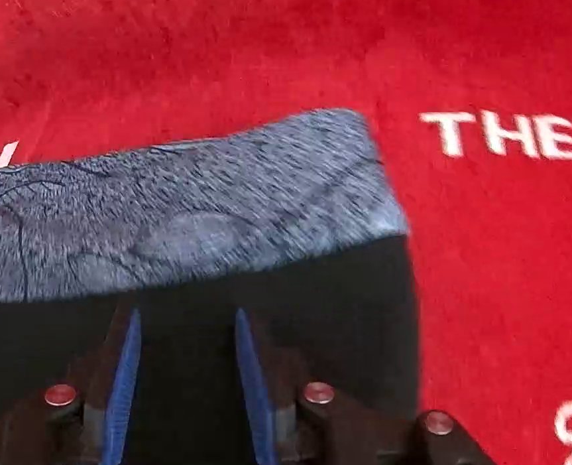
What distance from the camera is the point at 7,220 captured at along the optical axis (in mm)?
172

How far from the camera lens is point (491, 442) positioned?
6.15 inches

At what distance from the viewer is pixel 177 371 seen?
0.505 ft

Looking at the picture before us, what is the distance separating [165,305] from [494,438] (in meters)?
0.165

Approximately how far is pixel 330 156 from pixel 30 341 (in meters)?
0.163

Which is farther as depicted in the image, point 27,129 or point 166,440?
point 27,129

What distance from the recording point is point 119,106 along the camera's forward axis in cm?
23.4

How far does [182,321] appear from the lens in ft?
0.533

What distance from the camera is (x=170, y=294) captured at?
167 mm

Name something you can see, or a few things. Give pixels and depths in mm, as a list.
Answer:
- pants (326, 326): 160 mm

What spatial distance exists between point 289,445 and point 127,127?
20.8 cm

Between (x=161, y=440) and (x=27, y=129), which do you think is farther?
(x=27, y=129)

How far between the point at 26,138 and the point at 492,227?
291mm

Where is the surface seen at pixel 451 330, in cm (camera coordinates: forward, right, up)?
(17.5, 7.7, -4.4)

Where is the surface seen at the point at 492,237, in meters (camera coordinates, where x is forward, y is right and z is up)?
(0.184, 0.102, -0.004)

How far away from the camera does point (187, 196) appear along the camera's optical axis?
0.174 m

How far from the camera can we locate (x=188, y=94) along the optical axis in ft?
0.745
